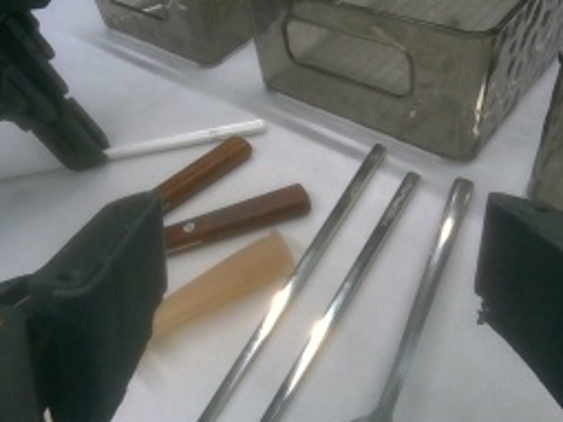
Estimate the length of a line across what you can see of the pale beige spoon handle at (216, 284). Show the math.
Actual size: about 1.6 cm
Opposite edges: (209, 269), (225, 301)
Size in pixels = sqrt((225 - 209)^2 + (301 - 269)^2) = 36 px
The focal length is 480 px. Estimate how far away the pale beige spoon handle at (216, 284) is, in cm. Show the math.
Distance = focal length * actual size / size in pixels = 480 * 1.6 / 36 = 21.3 cm
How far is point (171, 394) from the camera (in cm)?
19.2
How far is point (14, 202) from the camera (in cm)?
29.0
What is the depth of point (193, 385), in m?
0.193
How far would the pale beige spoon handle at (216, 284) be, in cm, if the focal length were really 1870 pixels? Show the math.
Distance = focal length * actual size / size in pixels = 1870 * 1.6 / 36 = 83.1 cm
